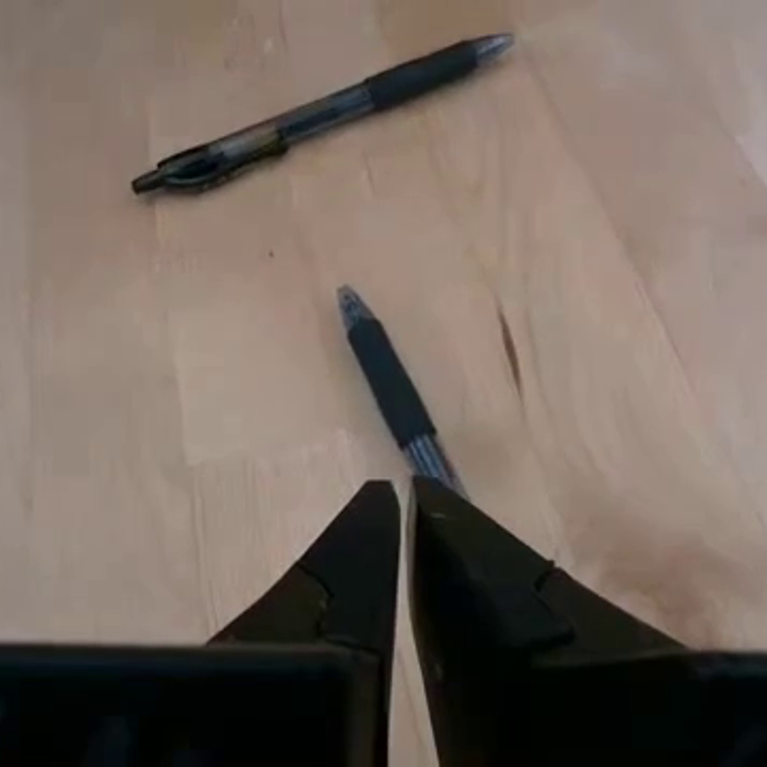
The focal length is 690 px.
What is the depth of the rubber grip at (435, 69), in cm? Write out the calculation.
True size ~ 3.9 cm
Edge pixels: (372, 96), (474, 53)
Size in the image = sqrt((474 - 372)**2 + (96 - 53)**2) = 111 px
Depth = focal length * true size / size in the image = 690 * 3.9 / 111 = 24.2 cm
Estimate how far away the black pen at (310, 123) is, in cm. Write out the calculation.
True size ~ 14.4 cm
Edge pixels: (135, 193), (513, 42)
Size in the image = sqrt((513 - 135)**2 + (193 - 42)**2) = 407 px
Depth = focal length * true size / size in the image = 690 * 14.4 / 407 = 24.4 cm
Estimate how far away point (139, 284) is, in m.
0.227
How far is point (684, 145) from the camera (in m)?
0.218
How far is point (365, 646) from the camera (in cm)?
5.7
